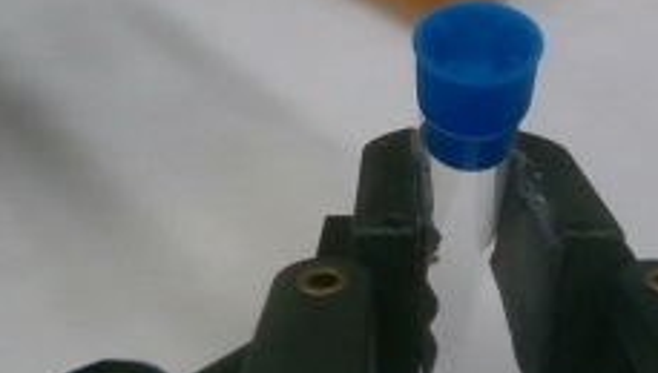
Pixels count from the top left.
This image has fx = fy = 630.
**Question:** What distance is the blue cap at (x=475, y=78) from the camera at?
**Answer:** 6.2 centimeters

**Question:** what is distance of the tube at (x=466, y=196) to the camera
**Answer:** 8.0 centimeters

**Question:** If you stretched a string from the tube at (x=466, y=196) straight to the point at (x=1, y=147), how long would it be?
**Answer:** 29.0 centimeters

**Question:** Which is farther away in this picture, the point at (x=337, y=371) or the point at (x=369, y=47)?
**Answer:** the point at (x=369, y=47)

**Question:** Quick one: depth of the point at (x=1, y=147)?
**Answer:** 31.3 centimeters

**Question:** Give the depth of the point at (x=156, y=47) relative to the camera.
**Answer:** 36.1 centimeters

